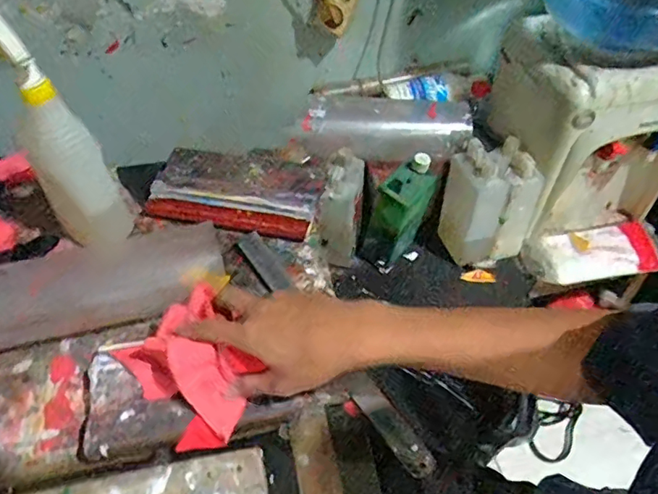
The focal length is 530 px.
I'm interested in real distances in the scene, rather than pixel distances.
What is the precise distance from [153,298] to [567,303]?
0.842 metres

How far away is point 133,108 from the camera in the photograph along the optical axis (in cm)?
92.9

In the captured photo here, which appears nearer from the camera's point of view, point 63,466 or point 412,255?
point 63,466

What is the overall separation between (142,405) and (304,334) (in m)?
0.171

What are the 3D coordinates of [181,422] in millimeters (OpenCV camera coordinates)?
(-130, 154, 461)

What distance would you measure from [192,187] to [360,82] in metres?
0.427

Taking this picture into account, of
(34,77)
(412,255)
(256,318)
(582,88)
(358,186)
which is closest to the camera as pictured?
(256,318)

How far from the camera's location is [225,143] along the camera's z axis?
102.8cm

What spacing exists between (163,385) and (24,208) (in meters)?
0.344

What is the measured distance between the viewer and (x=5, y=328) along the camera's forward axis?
1.776 ft

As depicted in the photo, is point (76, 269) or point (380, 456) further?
point (76, 269)

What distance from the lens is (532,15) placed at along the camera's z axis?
0.795 m

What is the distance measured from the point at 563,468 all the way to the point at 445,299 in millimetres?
435

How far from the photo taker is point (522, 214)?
0.866 m

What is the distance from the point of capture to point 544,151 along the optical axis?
2.757 ft

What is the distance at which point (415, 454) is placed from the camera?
466 millimetres

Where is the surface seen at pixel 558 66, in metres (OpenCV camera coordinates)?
(0.319, -0.251, 0.737)

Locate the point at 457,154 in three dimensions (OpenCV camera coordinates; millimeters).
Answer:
(204, -146, 837)

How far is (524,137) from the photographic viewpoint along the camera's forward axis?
2.790 ft

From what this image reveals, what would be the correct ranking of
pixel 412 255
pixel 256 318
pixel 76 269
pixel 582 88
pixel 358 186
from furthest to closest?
pixel 412 255
pixel 358 186
pixel 582 88
pixel 76 269
pixel 256 318

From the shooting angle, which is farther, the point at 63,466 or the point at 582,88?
the point at 582,88

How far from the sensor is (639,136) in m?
0.815

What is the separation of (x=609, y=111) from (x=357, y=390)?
1.851ft
